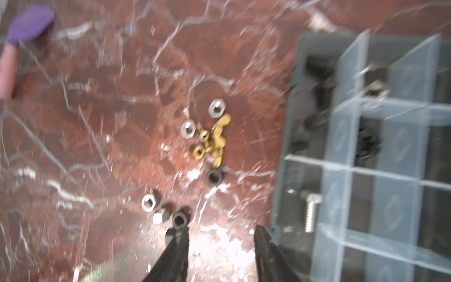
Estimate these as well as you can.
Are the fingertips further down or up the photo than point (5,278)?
up
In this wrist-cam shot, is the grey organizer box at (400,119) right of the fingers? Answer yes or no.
yes
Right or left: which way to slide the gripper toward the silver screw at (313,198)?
right
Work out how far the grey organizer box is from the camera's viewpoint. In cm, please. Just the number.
18.7
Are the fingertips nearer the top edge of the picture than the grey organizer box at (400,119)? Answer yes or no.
no
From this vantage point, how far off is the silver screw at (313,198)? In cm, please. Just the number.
20.0
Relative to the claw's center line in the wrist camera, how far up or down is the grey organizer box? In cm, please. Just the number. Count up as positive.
2.6
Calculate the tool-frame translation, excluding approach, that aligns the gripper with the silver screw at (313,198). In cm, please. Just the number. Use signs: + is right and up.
[12.0, -6.1]
